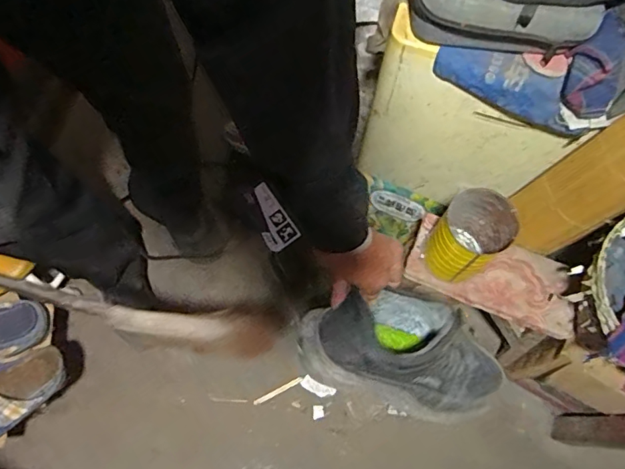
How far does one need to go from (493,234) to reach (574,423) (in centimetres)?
45.8

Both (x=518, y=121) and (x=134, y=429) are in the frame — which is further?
(x=134, y=429)

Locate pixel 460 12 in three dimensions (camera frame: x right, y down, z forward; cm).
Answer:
(17.9, -26.9, 58.3)

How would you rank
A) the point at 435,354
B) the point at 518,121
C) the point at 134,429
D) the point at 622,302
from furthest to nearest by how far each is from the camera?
the point at 134,429, the point at 518,121, the point at 622,302, the point at 435,354

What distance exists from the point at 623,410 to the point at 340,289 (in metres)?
0.58

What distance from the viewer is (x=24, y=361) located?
854mm

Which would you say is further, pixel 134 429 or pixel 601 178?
pixel 134 429

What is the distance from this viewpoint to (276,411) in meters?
1.01

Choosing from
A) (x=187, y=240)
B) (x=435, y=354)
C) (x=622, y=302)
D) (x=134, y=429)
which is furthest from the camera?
(x=187, y=240)

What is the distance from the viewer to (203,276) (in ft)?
3.65

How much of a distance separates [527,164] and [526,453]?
62.7 centimetres

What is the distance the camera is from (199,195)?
1.13m

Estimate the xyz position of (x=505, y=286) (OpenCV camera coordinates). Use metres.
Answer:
(0.318, 0.087, 0.795)

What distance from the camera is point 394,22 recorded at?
26.71 inches

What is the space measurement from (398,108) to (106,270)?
0.62 m

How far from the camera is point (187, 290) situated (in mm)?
1094

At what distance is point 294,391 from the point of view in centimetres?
102.3

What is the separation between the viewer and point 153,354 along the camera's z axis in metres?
1.02

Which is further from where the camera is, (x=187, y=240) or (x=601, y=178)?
(x=187, y=240)

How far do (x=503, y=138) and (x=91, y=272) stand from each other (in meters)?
0.77

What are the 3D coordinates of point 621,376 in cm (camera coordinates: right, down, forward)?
(50.3, 23.1, 78.3)

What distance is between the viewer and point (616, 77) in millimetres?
625

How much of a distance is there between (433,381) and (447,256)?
0.706 feet
